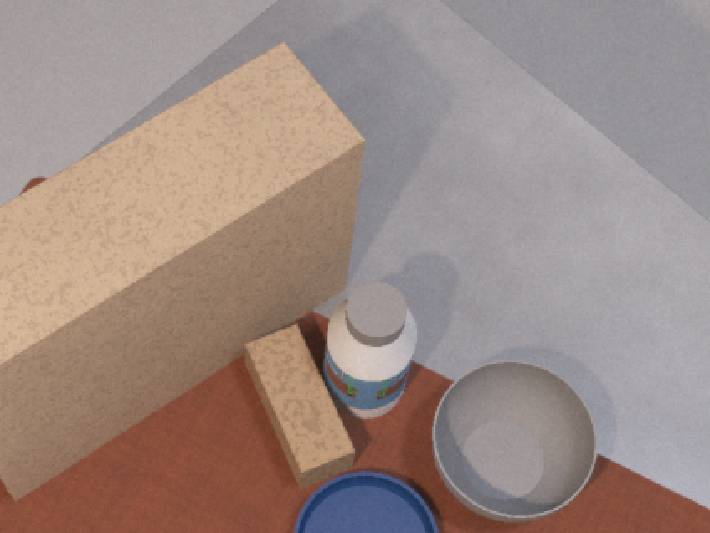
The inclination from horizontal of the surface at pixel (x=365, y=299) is 0 deg.
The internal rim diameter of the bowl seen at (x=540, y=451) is 3.3 inches.
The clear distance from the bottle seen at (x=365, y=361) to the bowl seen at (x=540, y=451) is 0.9 inches.
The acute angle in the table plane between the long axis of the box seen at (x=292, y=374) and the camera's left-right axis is 66 deg.
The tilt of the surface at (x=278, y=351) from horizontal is 0 deg.
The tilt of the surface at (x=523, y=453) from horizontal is 0 deg.
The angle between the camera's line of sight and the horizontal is 65 deg.
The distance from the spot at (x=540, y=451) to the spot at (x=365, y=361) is 5.0 inches.
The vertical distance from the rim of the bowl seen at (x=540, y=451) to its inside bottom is 1.6 inches.
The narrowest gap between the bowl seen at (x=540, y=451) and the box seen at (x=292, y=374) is 1.6 inches.
